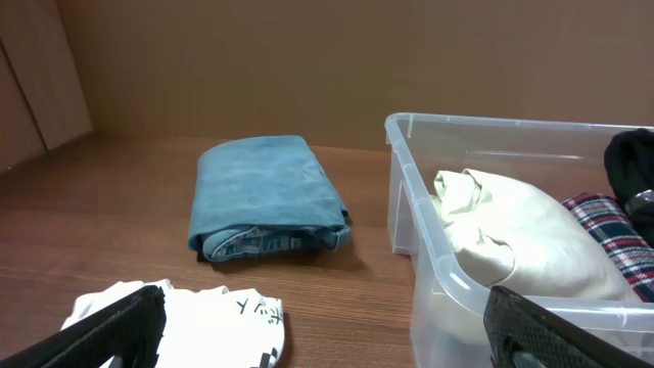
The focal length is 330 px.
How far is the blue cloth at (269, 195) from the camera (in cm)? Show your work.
Real span ≈ 16.4 cm
Endpoints: (193, 204), (334, 189)
Apparent span = √((334 - 193)² + (204 - 189)²) = 142 px
Distance = focal length × real span / apparent span = 330 × 16.4 / 142 = 38.1 cm
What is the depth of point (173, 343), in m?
0.237
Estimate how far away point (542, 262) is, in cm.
23.9
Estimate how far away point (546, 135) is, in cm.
36.9
